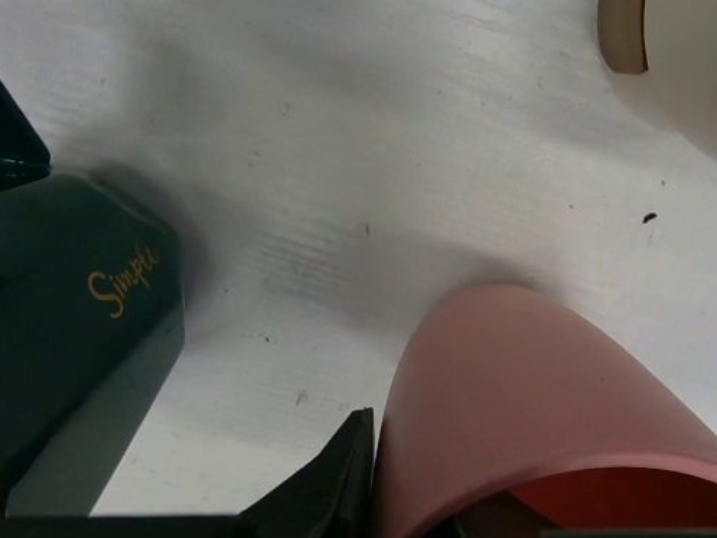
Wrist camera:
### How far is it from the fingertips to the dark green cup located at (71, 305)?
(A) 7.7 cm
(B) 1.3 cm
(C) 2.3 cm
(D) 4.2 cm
A

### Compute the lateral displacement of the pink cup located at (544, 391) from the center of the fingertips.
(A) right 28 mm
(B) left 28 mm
A

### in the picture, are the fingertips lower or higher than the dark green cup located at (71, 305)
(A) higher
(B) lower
B

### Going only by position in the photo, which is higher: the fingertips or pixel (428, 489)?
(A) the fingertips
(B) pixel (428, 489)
A

